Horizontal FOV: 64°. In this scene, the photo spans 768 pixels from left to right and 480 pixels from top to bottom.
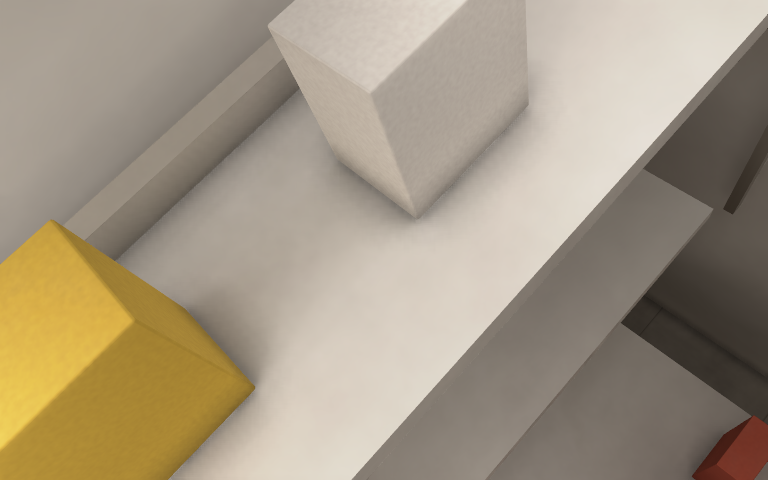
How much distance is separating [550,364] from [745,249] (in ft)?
3.150

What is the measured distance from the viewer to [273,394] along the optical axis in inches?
18.10

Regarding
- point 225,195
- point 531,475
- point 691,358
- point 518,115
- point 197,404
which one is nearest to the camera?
point 197,404

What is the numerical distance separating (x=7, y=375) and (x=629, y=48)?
0.511m

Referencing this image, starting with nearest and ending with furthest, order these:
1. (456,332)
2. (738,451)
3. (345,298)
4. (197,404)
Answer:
(197,404) → (456,332) → (345,298) → (738,451)

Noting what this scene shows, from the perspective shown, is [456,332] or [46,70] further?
[46,70]

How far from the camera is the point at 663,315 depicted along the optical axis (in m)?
2.222

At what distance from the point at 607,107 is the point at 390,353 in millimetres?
266

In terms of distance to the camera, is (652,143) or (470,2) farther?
(652,143)

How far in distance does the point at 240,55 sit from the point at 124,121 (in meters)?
0.135

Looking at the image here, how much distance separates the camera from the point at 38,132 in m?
0.527

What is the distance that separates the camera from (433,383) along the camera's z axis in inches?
17.18

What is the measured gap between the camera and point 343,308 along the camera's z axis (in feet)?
1.568

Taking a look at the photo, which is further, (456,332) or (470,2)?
(456,332)

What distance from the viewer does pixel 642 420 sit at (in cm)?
139.1

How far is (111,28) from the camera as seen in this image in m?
0.520

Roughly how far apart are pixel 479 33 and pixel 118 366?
299 millimetres

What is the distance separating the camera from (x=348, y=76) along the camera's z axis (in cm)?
36.7

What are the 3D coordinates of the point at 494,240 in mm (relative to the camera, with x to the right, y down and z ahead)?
(85, 0, 474)

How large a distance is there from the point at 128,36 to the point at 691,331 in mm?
2157

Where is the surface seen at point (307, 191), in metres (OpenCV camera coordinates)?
(-0.066, -0.042, 0.535)

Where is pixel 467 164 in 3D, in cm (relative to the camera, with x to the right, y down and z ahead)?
(6.8, -6.1, 50.2)

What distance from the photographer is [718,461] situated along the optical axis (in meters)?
1.132
